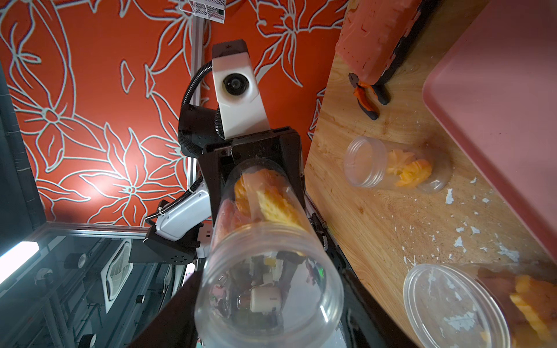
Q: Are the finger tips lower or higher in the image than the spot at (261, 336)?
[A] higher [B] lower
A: A
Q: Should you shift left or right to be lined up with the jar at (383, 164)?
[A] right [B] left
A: A
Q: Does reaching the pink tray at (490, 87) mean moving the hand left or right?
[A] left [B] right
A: B
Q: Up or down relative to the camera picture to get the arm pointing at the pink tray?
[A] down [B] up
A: B
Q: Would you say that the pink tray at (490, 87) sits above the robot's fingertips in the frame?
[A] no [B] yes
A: B
